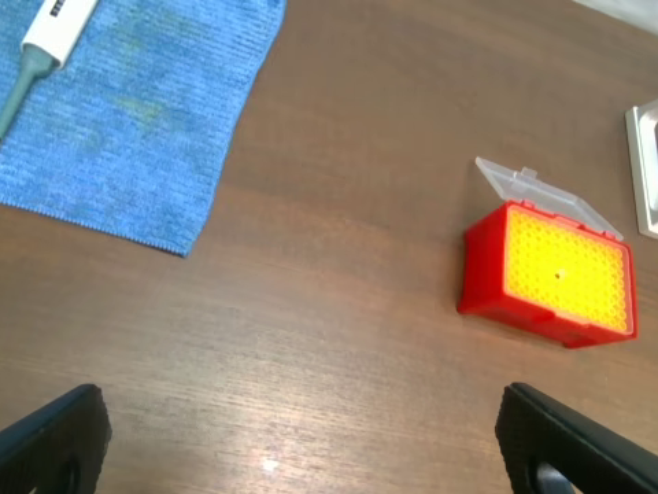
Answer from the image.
Along the optical axis, what's the offset from point (542,415) to point (644,180)? (Unit: inches) Return JSON. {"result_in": 17.0}
Along the optical axis, what's the offset from point (322,70) to point (562,47)? (Unit: inches) Return JSON. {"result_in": 5.6}
Along the optical axis, what's the offset from point (618,205) to point (638,54)? (Unit: inches) Return JSON. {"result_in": 4.8}
depth of point (337,32)
(Unit: inches) Return JSON. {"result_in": 18.2}
Estimate the true distance between point (638,54) and point (618,205). (Unit: inches) Return JSON. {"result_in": 10.4}
Based on this photo, what's the distance between point (337,32) and point (542,415)? (Unit: inches) Return JSON. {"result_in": 18.0}
Please determine how far apart point (322,70) and point (644,180) are. (Unit: inches) Return JSON. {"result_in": 14.6}
